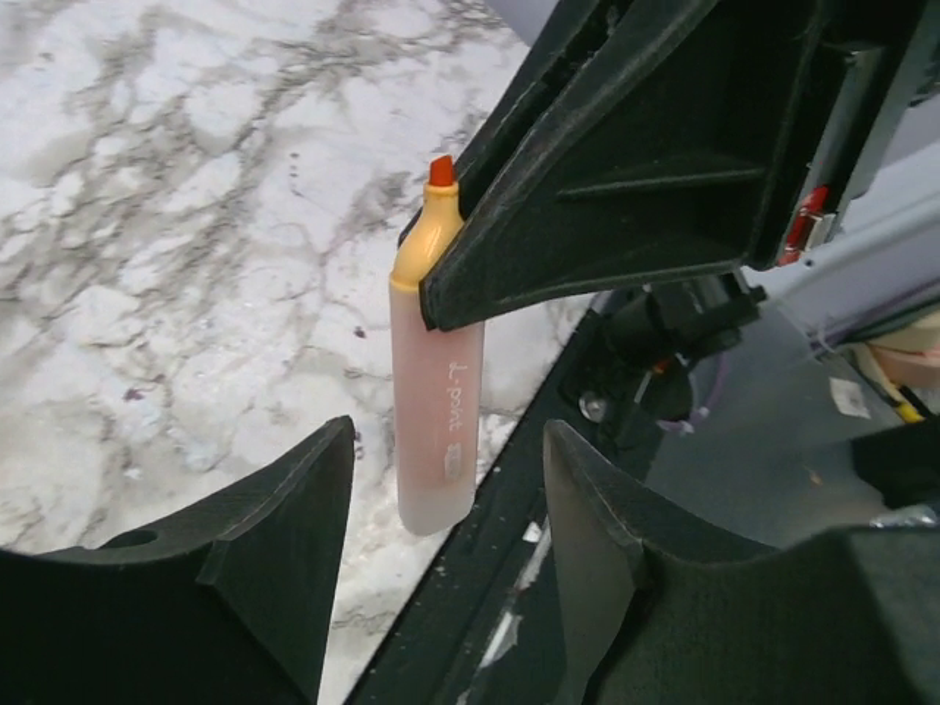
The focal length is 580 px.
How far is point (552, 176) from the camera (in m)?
0.116
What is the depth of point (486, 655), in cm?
38.2
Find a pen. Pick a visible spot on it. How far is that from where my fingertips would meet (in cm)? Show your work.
Where the fingertips would meet: pixel (448, 432), depth: about 14.9 cm
Pen: pixel (436, 426), depth: about 14.5 cm
Ahead = object depth - fingertip depth = 14.5 - 14.9 = -0.4 cm
Right of the fingertips: about -0.3 cm
Down from the fingertips: about -0.2 cm
Distance = sqrt(ahead^2 + right^2 + down^2) = sqrt((-0.4)^2 + (-0.3)^2 + (-0.2)^2) = 0.5 cm
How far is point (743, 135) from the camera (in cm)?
12.6
